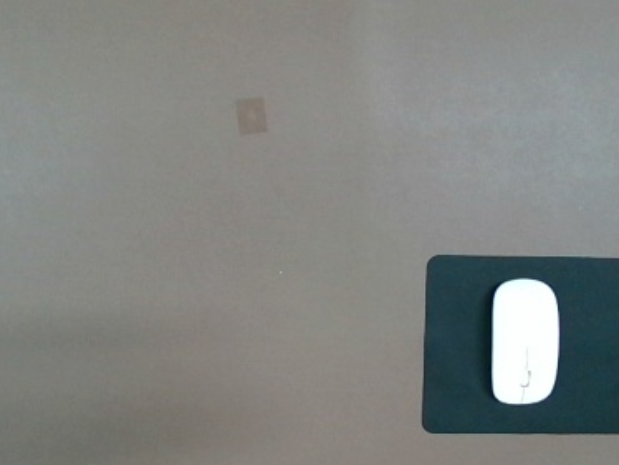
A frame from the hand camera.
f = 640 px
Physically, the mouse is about 11.4 cm in length.
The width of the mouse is 5.9 cm.
